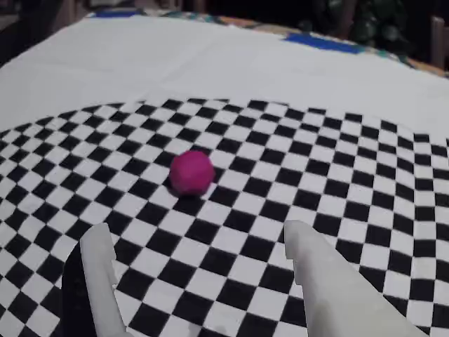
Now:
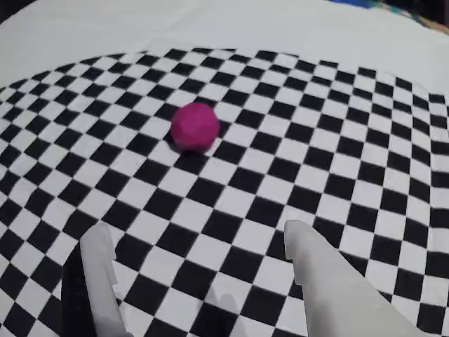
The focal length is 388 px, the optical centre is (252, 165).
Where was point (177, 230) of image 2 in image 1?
[176, 265]
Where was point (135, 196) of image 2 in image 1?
[138, 235]
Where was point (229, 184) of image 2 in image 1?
[223, 224]
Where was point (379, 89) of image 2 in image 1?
[365, 133]
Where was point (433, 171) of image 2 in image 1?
[416, 206]
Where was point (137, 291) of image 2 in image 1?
[140, 317]
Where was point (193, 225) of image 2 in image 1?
[192, 260]
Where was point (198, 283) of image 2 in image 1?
[197, 311]
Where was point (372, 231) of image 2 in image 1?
[358, 263]
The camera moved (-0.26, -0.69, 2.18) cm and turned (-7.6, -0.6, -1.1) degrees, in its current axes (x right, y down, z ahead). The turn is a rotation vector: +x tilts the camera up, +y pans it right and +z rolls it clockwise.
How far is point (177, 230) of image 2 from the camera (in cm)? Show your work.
In image 1: (176, 265)
Lens distortion: too large to triangulate
Depth by eye ≈ 22.3 cm
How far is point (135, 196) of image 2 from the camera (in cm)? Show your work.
In image 1: (138, 235)
Lens distortion: too large to triangulate
Depth by eye ≈ 23.8 cm
